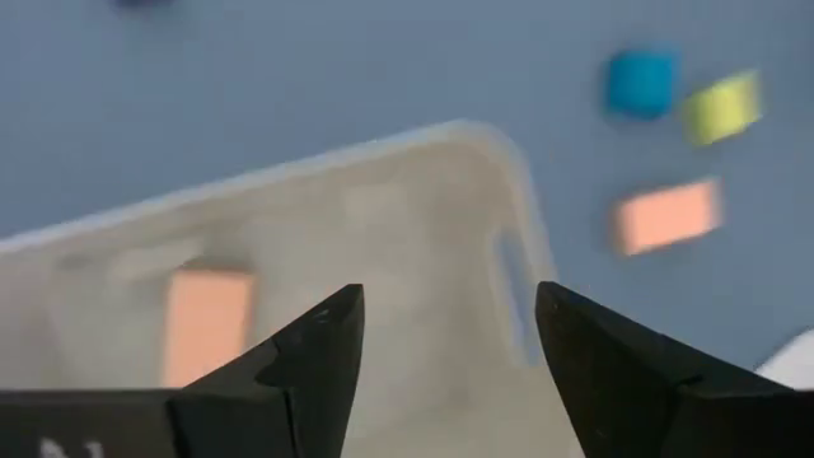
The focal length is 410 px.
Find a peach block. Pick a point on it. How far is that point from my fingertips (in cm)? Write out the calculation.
Where the fingertips would meet: at (448, 305), depth ≈ 11.0 cm
Peach block: at (207, 323), depth ≈ 15.6 cm
Forward = object depth - fingertip depth = 15.6 - 11.0 = 4.6 cm
Right of the fingertips ≈ -8.7 cm
Down from the fingertips ≈ 1.5 cm
Total distance = sqrt(forward^2 + right^2 + down^2) = sqrt(4.6^2 + (-8.7)^2 + 1.5^2) = 10.0 cm
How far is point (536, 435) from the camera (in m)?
0.24
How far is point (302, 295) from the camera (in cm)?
19.5
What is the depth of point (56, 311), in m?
0.17
